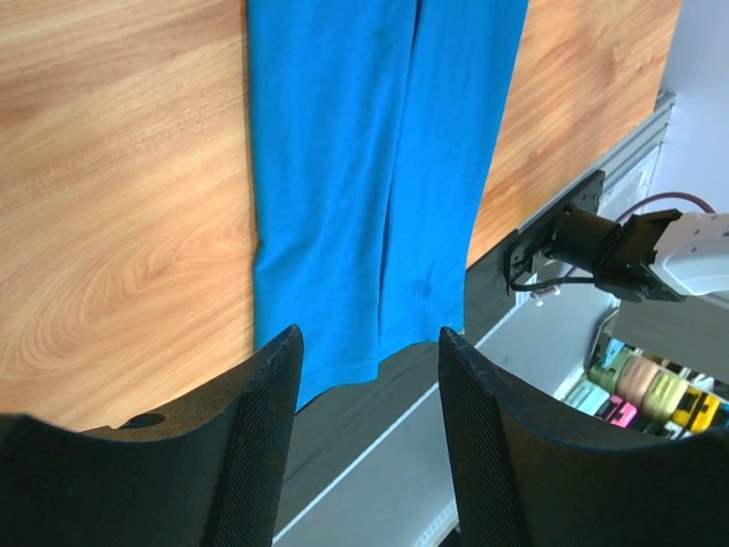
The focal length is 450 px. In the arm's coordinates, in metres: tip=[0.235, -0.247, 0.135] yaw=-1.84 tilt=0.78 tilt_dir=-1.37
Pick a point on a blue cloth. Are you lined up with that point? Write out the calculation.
Blue cloth: at (378, 96)
Spot straight below the gripper: (207, 220)
Gap right in the picture ≈ 0.114 m
Gap up in the picture ≈ 0.050 m
Picture right, in the arm's axes = (cos(yaw), sin(yaw)) = (cos(-1.84), sin(-1.84)) = (-0.266, -0.964)
Picture up, in the arm's axes = (-sin(yaw), cos(yaw)) = (0.964, -0.266)
Move = gap right × picture right + gap up × picture up = 0.114 × (-0.266, -0.964) + 0.050 × (0.964, -0.266) = (0.018, -0.123) m
New position = tip + move = (0.235, -0.247) + (0.018, -0.123) = (0.253, -0.370) m
Length of the move = √(0.018² + (-0.123)²) = 0.124 m
Lined up (within 0.02 m)? 0.124 ≥ 0.02, so no
